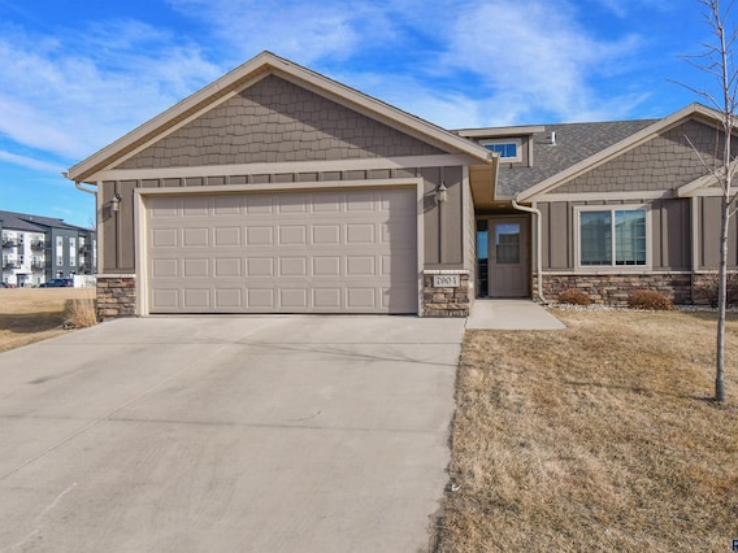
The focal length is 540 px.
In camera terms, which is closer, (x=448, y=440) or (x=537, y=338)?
(x=448, y=440)

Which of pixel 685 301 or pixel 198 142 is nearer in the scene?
pixel 198 142

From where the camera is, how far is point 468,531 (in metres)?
2.98

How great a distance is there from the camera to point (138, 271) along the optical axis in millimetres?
10259

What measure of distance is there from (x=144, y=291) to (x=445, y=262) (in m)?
5.80

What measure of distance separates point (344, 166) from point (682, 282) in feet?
28.8

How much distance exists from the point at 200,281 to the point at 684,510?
8.84 m

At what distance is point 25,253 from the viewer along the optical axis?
241 ft

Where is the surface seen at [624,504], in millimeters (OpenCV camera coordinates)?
(1526, 1365, 3257)

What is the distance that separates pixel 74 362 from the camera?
268 inches

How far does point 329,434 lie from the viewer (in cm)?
445

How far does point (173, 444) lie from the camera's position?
4.28m

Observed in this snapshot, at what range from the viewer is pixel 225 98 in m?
10.2

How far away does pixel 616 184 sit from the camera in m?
13.4

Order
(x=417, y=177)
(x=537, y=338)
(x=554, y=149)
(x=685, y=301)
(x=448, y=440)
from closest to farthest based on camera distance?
1. (x=448, y=440)
2. (x=537, y=338)
3. (x=417, y=177)
4. (x=685, y=301)
5. (x=554, y=149)

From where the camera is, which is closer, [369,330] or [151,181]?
[369,330]

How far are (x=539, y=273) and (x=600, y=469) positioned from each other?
10368 mm

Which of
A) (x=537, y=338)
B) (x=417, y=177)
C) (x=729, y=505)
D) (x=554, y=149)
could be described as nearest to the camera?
(x=729, y=505)

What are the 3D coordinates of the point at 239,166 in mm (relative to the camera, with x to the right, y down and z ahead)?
(-2455, -2083, 10125)

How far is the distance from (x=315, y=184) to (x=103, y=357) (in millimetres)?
4679

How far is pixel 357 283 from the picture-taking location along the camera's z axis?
9834 millimetres

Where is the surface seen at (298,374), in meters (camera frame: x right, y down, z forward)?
(-0.80, 1.11, 6.06)

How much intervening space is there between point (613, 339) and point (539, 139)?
37.4 ft
